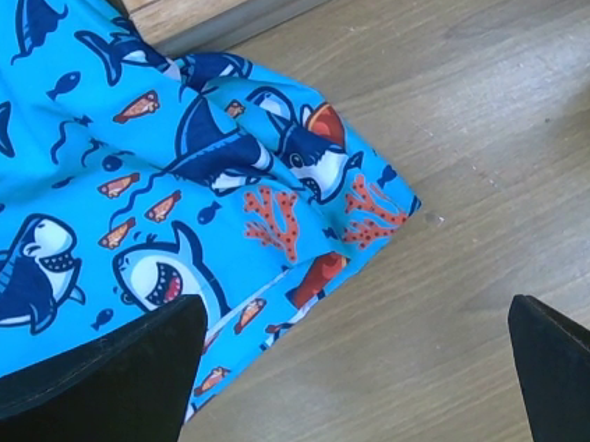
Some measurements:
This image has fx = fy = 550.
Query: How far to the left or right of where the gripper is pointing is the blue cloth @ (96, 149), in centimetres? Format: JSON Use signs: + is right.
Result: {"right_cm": -13.8}
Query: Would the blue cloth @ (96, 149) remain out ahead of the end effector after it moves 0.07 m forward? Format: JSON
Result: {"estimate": true}
